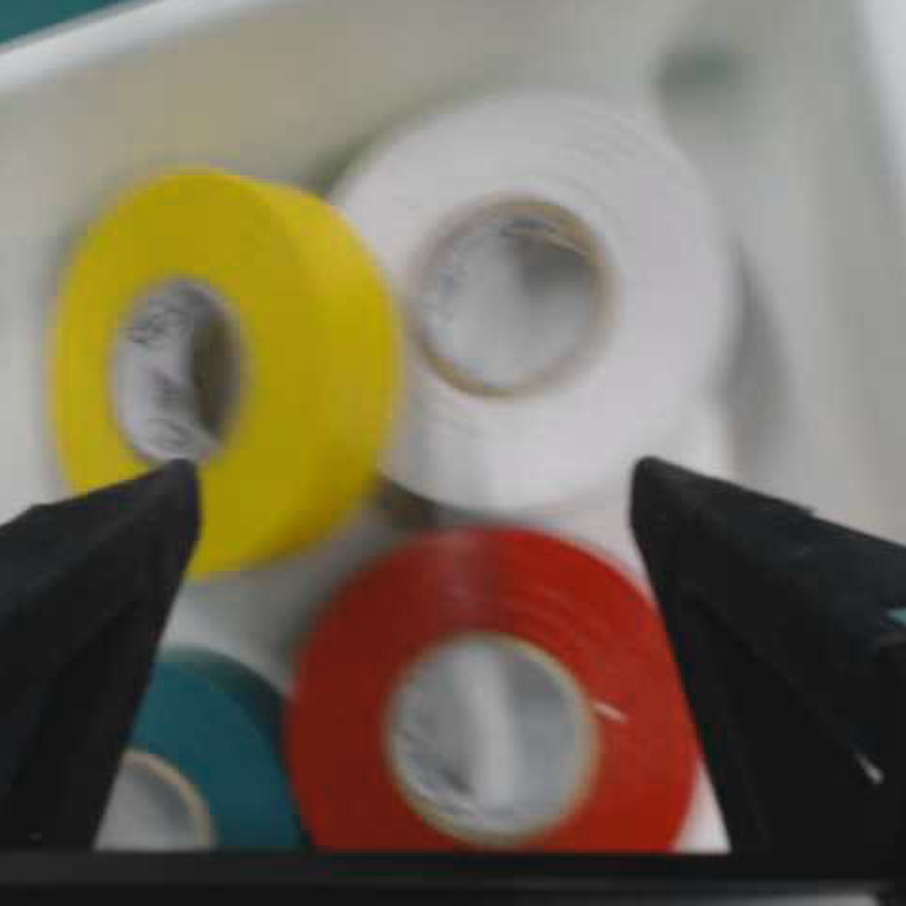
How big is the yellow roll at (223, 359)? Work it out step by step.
Actual span ≈ 6.4 cm
Edge pixels: (223, 174), (223, 571)
Apparent span = 571 − 174 = 397 px
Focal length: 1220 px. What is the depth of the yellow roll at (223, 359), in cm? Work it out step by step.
Depth = focal length × actual span ÷ apparent span = 1220 × 6.4 ÷ 397 = 19.7 cm
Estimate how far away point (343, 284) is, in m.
0.19
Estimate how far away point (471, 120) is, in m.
0.20
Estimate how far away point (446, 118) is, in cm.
20.5
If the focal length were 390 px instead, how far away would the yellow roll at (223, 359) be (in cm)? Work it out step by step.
Depth = focal length × actual span ÷ apparent span = 390 × 6.4 ÷ 397 = 6.3 cm
